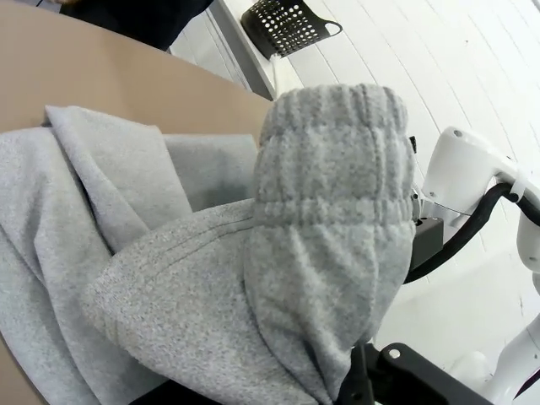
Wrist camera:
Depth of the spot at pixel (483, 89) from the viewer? 1.411 m
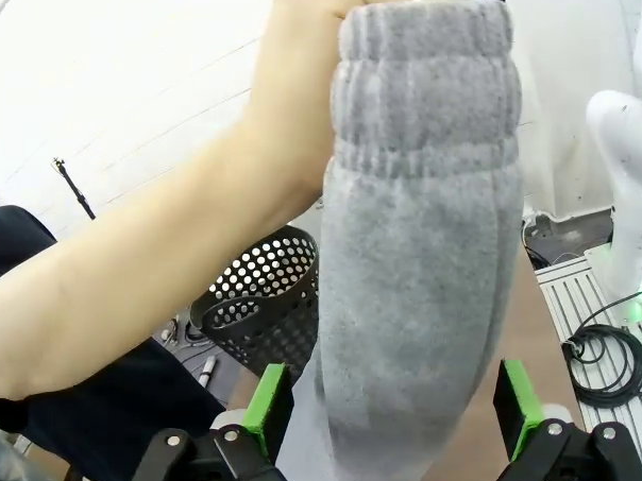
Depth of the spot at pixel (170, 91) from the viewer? 1.763 m
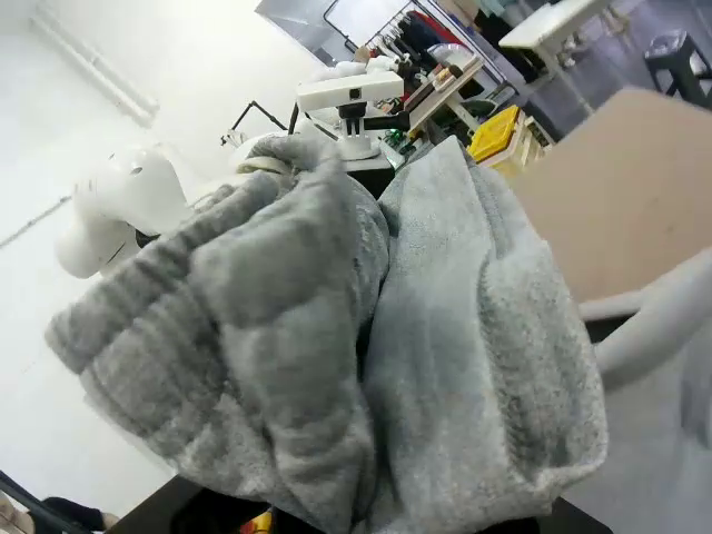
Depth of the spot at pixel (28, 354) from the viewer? 2.137 m
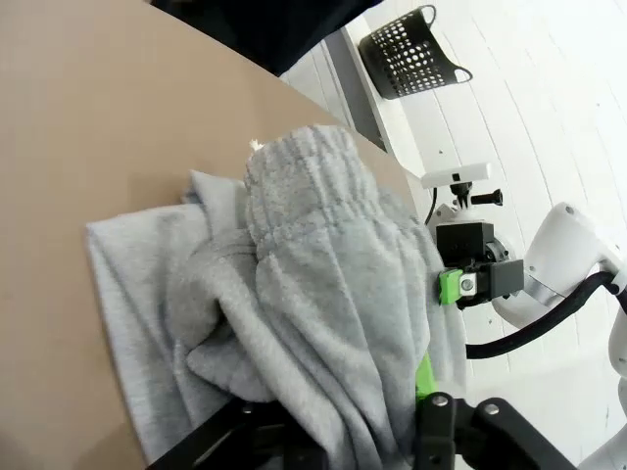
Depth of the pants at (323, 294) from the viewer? 0.100 m
